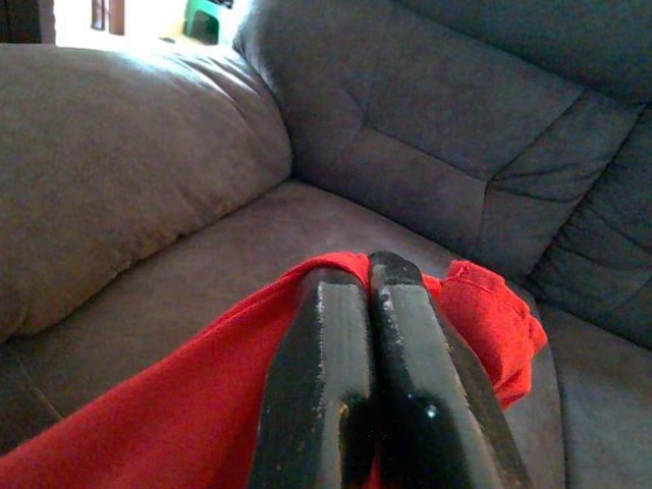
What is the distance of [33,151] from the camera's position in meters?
0.329

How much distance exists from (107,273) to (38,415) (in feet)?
0.405

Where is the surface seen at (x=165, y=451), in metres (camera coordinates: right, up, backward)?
(-0.035, -0.045, -0.088)

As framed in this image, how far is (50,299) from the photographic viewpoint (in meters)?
0.328

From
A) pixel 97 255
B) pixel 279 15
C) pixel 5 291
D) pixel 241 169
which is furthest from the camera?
pixel 279 15

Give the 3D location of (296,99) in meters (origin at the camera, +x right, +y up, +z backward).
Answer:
(-0.053, 0.232, -0.670)

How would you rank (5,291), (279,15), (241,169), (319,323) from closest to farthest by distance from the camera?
(319,323), (5,291), (241,169), (279,15)

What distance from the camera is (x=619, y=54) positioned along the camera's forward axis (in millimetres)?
591

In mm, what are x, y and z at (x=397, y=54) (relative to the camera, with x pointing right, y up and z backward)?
(106, 292, -642)

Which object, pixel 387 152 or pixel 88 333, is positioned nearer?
pixel 88 333

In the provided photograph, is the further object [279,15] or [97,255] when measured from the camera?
[279,15]

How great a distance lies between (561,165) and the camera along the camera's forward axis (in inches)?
25.25

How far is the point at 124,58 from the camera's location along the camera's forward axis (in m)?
0.494

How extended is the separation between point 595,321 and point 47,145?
766 mm

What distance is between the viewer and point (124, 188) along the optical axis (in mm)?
383

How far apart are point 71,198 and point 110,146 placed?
0.069 meters

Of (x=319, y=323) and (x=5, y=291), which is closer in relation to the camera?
(x=319, y=323)

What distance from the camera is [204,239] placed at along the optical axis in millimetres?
477

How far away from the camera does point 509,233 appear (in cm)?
66.9

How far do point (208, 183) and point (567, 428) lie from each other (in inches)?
19.32

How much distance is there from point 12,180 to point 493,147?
0.607 metres

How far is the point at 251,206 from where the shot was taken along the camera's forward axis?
1.890ft

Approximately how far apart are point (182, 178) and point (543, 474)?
1.536ft
